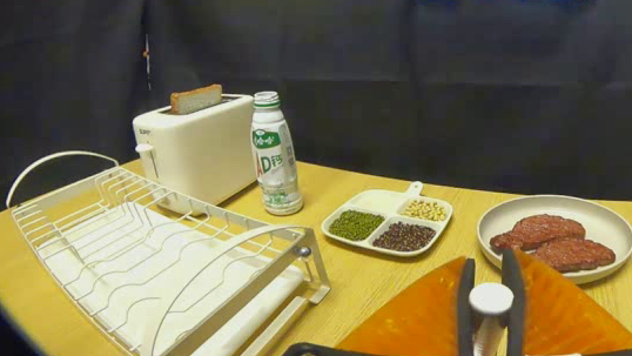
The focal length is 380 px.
more remote of the spot at (324,9) and the spot at (182,120)	spot at (324,9)
depth gap the spot at (586,165) vs the spot at (328,275) (meters)	0.11
the spot at (316,165) observed depth (meters)	0.80
dist the spot at (612,306) to the spot at (182,120) (meters)	0.59
the spot at (612,306) depth estimate (meters)	0.28
